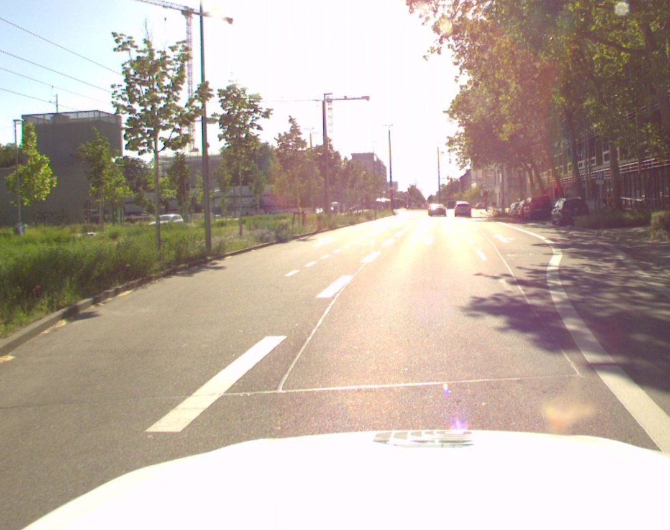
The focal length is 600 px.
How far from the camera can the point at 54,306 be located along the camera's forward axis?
9709mm

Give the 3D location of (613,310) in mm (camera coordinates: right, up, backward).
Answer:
(3865, -623, -8006)

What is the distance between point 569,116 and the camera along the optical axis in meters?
40.7

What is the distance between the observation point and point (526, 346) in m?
6.13

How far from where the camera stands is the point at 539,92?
908 inches

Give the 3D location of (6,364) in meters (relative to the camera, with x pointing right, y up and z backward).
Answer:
(-3.25, -0.96, -6.74)

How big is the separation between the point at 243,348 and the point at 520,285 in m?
5.86

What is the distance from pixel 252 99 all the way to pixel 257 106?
0.44 meters

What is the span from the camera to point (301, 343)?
23.1 feet

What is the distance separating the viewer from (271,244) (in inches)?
923

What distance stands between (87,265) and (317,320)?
595 centimetres

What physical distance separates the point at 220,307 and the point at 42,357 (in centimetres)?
311

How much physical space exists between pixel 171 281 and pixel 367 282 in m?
4.26

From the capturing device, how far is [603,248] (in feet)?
56.7

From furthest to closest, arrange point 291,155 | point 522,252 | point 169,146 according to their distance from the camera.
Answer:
point 291,155, point 522,252, point 169,146

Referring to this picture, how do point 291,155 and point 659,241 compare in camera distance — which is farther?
point 291,155

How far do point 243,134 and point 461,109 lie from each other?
45169 mm

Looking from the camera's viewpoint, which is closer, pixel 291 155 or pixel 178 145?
pixel 178 145

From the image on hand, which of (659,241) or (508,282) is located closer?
(508,282)

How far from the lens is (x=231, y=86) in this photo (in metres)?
22.2

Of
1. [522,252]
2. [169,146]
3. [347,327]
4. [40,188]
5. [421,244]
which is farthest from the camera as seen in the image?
[40,188]

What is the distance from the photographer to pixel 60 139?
72373mm

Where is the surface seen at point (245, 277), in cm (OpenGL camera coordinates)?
(-185, -22, -1355)
